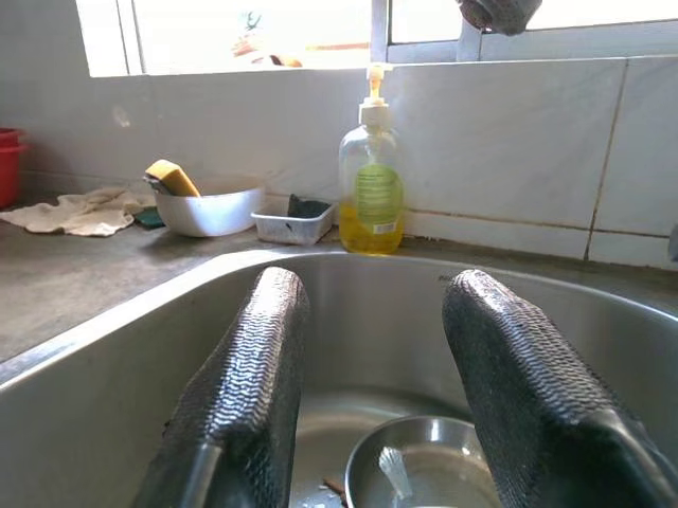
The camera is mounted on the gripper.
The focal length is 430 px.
### The surface at x=582, y=211 vs the surface at x=422, y=235, which is nearer the lens?
surface at x=582, y=211

### please estimate depth for the surface at x=17, y=377
(Unit: centimeters)
26.1

### Straight-line distance, the surface at x=332, y=236 to the surface at x=515, y=231? (Unit: centimeters)
20.2

### Which is the closer of the two, the surface at x=20, y=460 or the surface at x=332, y=236?
surface at x=20, y=460

### Where along the depth axis is the surface at x=100, y=409, counting from the camera? (Unit: centimeters)
30.8

### If you stretched a string from the surface at x=17, y=377 straight to the surface at x=582, y=211, how long would it be? (Unit: centimeters)
48.0

### What depth would a depth sensor at the camera report for the surface at x=515, y=231? (Unit: centimeters)
45.4

